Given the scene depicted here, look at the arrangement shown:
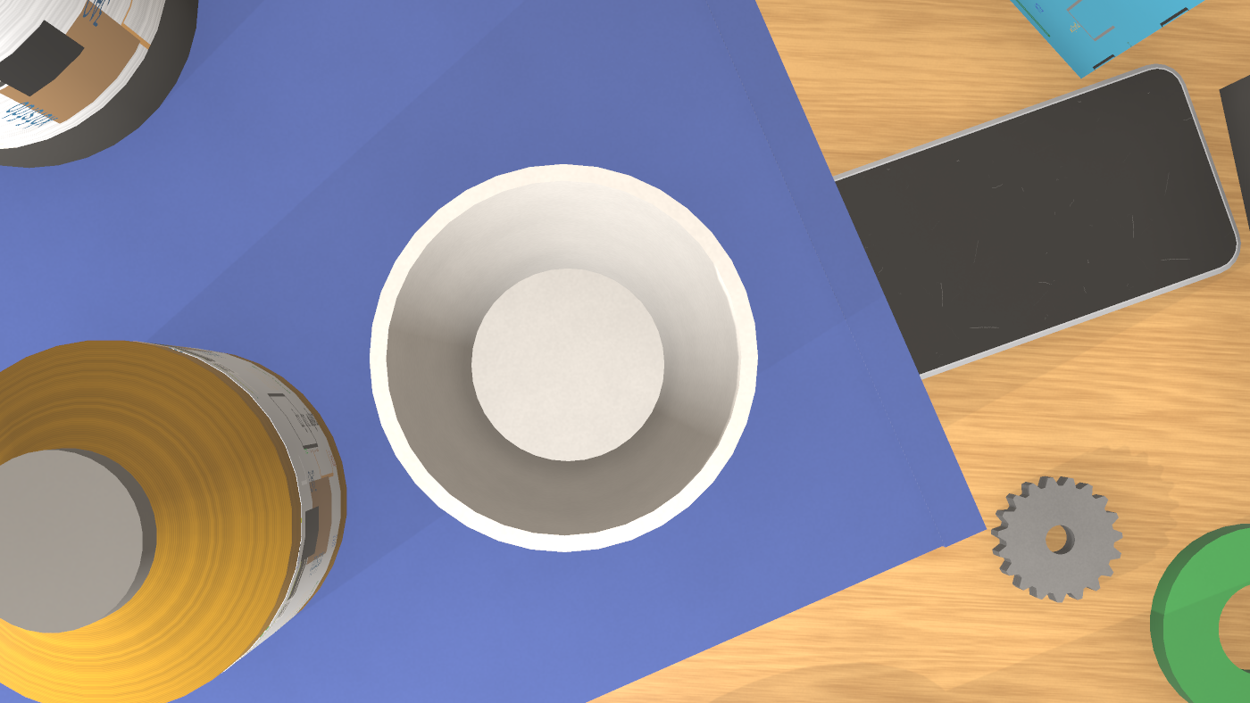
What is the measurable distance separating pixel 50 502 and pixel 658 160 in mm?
192

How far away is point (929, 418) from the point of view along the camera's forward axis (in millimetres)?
542

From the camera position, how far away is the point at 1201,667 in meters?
0.818

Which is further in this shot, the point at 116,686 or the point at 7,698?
the point at 7,698

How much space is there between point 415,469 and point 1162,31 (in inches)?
19.04

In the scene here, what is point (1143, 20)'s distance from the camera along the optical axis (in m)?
0.731

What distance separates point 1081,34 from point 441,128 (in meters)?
0.324

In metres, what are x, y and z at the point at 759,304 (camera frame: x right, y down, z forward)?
(0.030, -0.011, 0.542)

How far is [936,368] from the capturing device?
2.719 feet

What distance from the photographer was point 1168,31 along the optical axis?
2.757 feet

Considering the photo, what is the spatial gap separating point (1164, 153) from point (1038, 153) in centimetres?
4.4

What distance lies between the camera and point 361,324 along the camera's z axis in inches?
21.30

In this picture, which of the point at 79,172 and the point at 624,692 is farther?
the point at 624,692

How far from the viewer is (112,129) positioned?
0.525m

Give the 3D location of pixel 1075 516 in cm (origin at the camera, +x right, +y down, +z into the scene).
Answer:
(15.4, 5.7, 82.3)

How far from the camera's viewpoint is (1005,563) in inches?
32.71

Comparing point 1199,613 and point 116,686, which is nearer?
point 116,686
